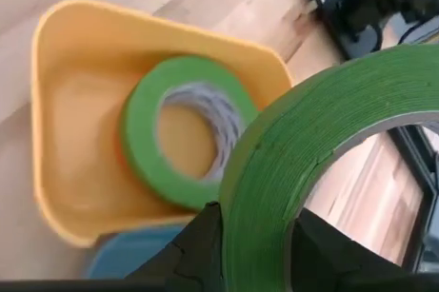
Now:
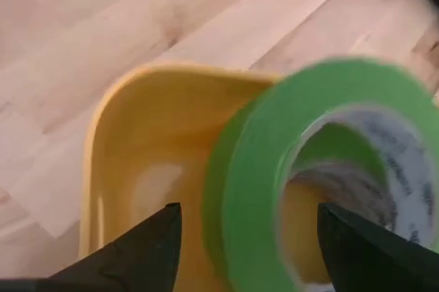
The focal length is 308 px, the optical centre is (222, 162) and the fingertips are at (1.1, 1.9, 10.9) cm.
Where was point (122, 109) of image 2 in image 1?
[56, 29]
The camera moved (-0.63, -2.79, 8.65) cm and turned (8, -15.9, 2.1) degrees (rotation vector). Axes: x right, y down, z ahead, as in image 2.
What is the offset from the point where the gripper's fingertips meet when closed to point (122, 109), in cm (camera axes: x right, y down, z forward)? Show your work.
Same point in image 1: (56, 29)
Lens distortion: small, but the shift is too small to rely on once the turn is undone
Depth by eye ~ 12.2 cm
Right of the camera = (x - centre x) * depth / focal length = (122 - 222) * 12.2 / 308 = -4.0 cm
Down from the camera = (y - centre y) * depth / focal length = (109 - 162) * 12.2 / 308 = -2.1 cm
Offset = (right, down, depth) - fingertips = (-4.0, -2.1, 12.2) - (1.1, 1.9, 10.9) = (-5.1, -4.0, 1.3) cm
Between the fingers? no
